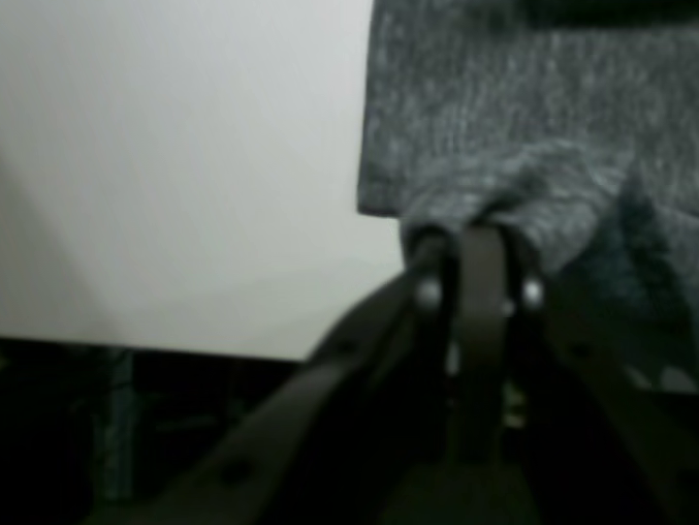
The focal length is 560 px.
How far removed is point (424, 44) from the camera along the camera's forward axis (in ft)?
0.592

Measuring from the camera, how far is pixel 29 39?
0.204 meters

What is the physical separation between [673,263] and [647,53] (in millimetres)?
70

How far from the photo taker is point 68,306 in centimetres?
20.4

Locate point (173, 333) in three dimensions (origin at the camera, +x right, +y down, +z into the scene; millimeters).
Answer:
(-55, 24, 198)

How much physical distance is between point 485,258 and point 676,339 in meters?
0.094

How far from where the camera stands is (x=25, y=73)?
205mm

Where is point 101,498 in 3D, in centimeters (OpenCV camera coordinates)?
(-34.7, 34.2, 87.1)

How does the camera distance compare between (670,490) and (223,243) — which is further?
(223,243)

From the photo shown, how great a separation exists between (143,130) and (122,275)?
0.047 m

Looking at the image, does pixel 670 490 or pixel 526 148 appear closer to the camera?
pixel 670 490

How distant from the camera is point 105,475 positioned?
0.865m

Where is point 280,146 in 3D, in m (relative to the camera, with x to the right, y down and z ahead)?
(-0.020, -0.037, 0.190)

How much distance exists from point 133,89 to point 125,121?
0.034 feet

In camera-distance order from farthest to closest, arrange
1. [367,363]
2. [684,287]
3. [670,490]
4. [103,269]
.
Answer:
[103,269] → [684,287] → [367,363] → [670,490]

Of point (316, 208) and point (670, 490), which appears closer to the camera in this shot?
point (670, 490)

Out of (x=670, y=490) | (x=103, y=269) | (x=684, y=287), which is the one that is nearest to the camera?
(x=670, y=490)

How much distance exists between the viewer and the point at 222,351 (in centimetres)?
19.5

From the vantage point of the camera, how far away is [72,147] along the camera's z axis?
20.3 centimetres

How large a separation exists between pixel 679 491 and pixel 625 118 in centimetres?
14.8

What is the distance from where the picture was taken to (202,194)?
195mm

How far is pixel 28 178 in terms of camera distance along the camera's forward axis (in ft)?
0.675

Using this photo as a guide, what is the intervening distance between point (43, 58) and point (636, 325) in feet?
0.671
